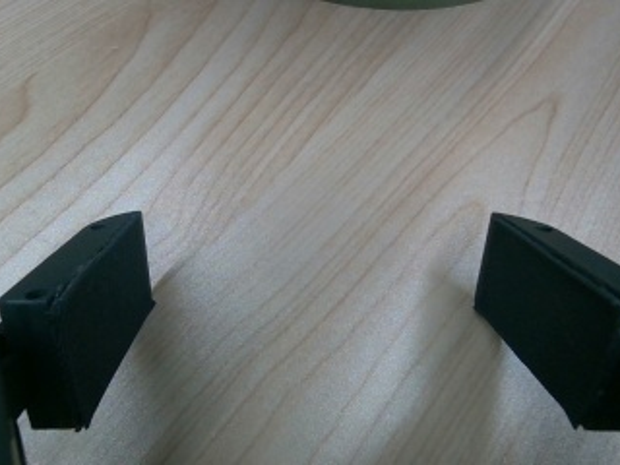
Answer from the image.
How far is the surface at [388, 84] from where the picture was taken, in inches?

Estimated at 5.3 inches.

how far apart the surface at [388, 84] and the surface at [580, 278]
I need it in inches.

Approximately 3.5 inches.

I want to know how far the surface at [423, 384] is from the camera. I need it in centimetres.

Estimated at 9.5 centimetres.

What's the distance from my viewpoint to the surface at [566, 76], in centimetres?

Depth: 14.0 centimetres.

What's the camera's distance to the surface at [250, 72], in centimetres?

Around 13.3 centimetres.

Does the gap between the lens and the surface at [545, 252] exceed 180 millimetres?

No

